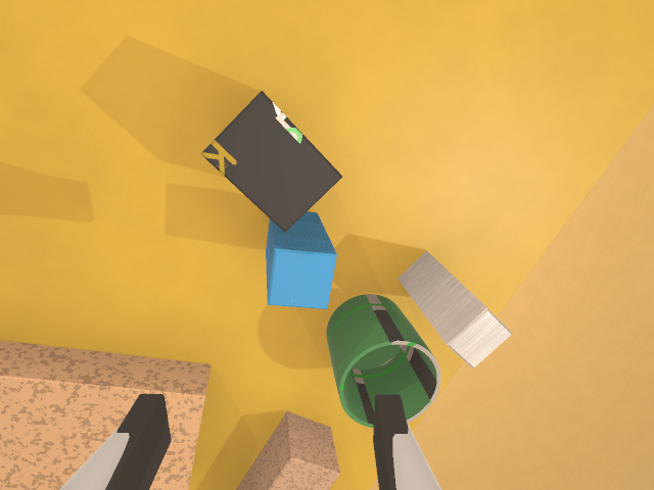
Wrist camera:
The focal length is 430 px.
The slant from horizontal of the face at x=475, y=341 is 0°.
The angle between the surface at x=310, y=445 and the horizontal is 90°.
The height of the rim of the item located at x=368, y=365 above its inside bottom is 4 cm.
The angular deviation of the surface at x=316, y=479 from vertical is 90°.
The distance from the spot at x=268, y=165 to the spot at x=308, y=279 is 5 cm.
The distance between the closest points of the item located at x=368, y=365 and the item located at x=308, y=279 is 3 cm.
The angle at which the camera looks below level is 69°.
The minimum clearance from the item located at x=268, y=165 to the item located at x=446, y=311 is 8 cm.
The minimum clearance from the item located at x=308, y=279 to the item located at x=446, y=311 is 5 cm.
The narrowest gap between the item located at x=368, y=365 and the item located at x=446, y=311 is 1 cm.
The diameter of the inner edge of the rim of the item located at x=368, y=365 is 4 cm.
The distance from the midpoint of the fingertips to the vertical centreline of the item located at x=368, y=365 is 8 cm.
